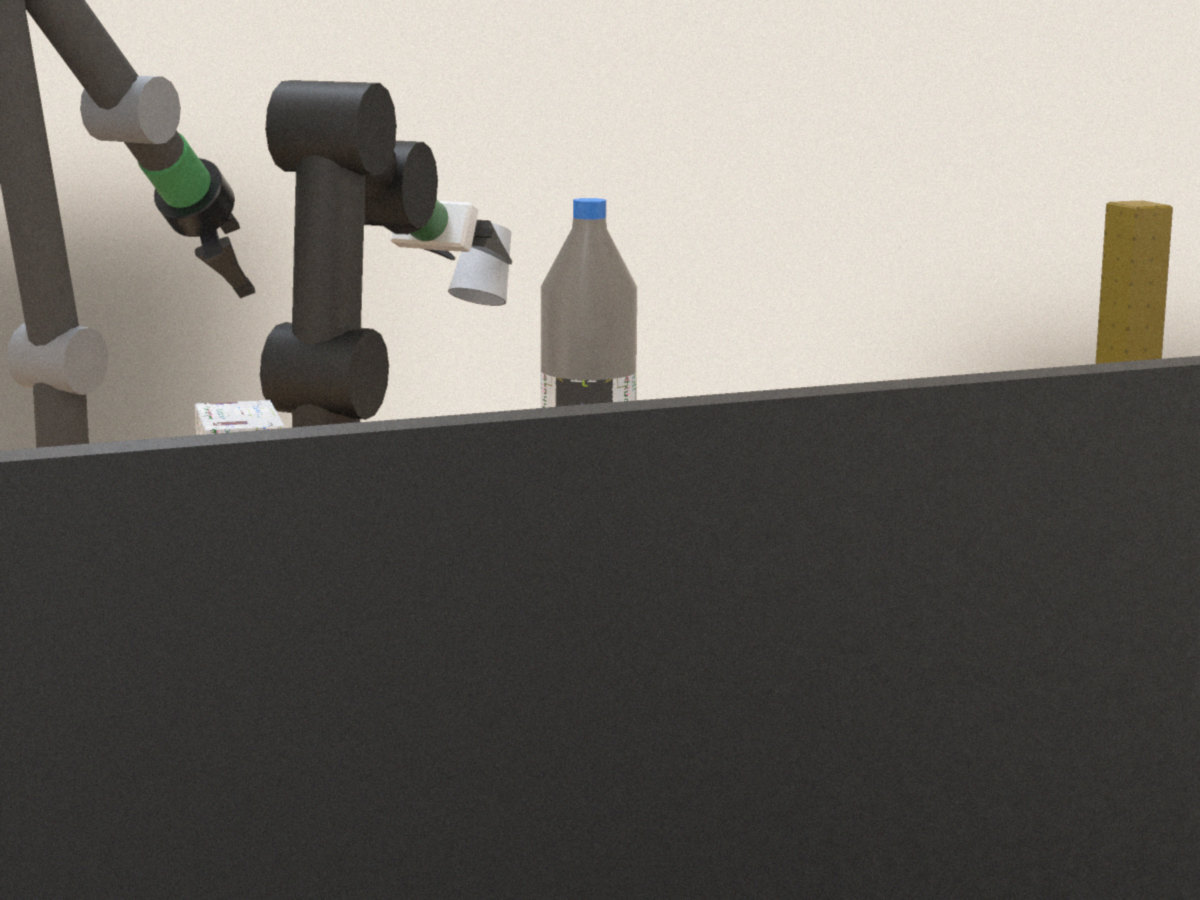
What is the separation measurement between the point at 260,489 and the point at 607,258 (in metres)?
0.981

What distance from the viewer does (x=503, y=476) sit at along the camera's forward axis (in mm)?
906

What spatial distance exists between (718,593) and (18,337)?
115.7cm

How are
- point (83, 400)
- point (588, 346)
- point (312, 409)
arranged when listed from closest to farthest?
1. point (588, 346)
2. point (83, 400)
3. point (312, 409)

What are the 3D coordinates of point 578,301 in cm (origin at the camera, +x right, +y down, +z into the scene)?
(-1.9, -13.2, 180.4)

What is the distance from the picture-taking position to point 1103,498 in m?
1.037

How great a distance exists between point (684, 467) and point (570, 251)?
89.9cm

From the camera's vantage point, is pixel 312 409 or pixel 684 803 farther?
pixel 312 409

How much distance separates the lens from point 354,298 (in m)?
2.070

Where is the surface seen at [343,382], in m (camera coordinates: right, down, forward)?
(-0.257, -0.068, 2.042)

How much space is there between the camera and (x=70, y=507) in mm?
834

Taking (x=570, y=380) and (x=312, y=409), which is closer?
(x=570, y=380)

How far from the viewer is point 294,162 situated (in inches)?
80.85

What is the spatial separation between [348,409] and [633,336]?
0.367 metres

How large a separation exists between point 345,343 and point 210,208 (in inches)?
7.57

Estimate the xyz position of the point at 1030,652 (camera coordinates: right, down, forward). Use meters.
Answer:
(0.220, 0.104, 1.040)

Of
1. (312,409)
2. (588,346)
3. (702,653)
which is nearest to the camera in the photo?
(702,653)

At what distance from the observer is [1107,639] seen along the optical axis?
105.8 centimetres

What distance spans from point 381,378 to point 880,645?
117.7cm

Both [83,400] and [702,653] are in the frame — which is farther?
[83,400]

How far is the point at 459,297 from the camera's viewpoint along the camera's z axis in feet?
8.149

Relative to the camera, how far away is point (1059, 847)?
107.6cm

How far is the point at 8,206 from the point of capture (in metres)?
1.870
